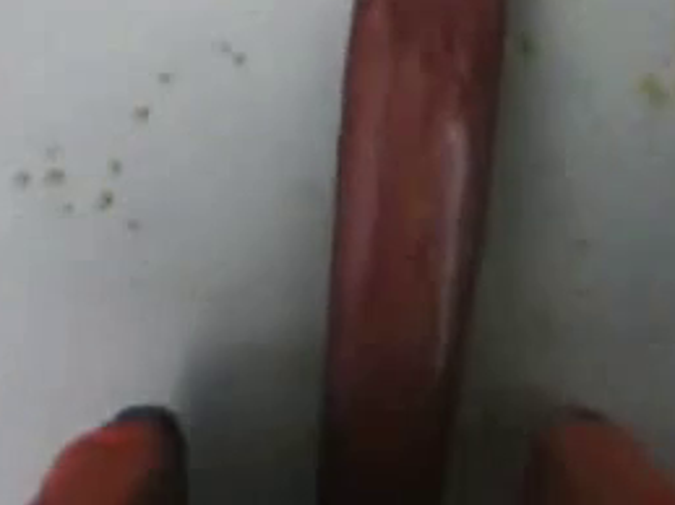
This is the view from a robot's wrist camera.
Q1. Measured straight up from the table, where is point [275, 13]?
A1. Its height is 0.0 in.

